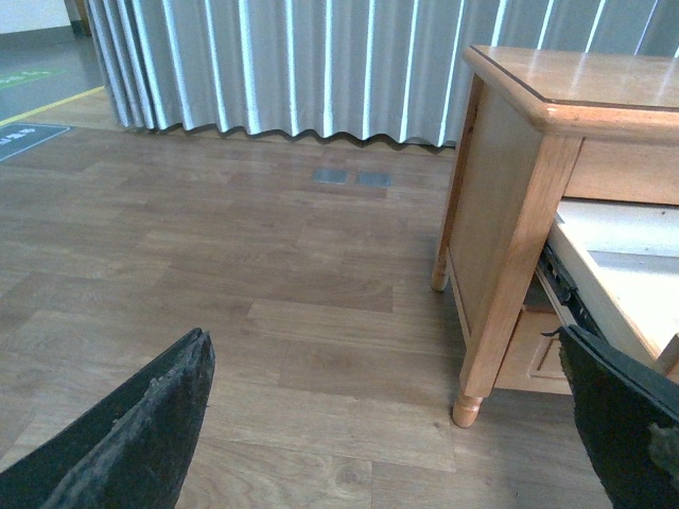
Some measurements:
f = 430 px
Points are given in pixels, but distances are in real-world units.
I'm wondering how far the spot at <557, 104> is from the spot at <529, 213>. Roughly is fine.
113 mm
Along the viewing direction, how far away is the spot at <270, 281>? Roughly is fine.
991 mm
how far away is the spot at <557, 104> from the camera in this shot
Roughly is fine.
373 mm
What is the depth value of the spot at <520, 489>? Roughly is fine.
598 mm
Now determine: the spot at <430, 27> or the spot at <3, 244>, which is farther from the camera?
The spot at <430, 27>
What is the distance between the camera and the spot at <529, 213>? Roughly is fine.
441 mm
